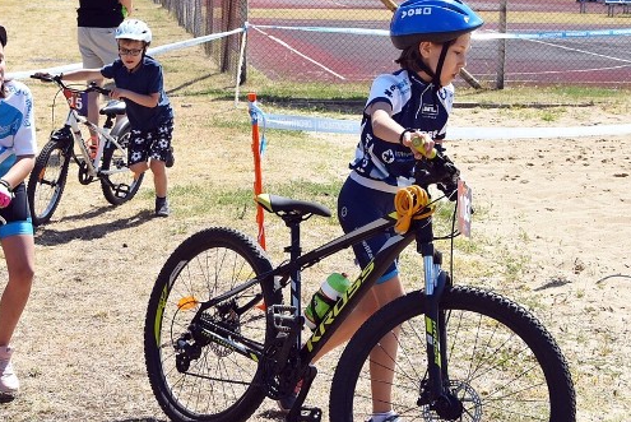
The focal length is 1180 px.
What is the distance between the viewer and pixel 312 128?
8.71m

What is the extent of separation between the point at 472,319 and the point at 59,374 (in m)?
2.19

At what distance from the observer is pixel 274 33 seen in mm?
28682

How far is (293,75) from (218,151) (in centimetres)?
764

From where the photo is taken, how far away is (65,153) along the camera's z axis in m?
8.53

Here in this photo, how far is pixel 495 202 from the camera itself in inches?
369

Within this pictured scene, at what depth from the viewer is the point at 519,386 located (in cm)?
527

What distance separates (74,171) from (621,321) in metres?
5.58

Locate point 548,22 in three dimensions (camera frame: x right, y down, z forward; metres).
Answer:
(6.83, -5.53, 34.67)

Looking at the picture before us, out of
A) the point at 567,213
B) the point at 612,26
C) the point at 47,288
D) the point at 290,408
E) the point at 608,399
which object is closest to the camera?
the point at 290,408

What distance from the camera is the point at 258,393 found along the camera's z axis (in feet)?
15.1

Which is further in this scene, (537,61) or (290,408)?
(537,61)

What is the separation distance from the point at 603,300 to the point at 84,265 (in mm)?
3144

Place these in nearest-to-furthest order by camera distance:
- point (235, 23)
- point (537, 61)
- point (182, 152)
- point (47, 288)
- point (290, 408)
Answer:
point (290, 408) → point (47, 288) → point (182, 152) → point (235, 23) → point (537, 61)

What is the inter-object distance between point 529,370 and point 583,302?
234 cm

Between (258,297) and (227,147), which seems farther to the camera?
(227,147)

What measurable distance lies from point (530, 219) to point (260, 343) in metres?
4.49

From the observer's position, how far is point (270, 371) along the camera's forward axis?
4567mm

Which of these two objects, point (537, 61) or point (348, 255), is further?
point (537, 61)

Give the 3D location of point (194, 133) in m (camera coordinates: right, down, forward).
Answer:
(-1.25, -0.80, 12.15)

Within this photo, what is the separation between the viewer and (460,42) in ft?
14.3

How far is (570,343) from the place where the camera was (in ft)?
20.1

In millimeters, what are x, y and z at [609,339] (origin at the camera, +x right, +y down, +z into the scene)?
(1538, 673, 6203)
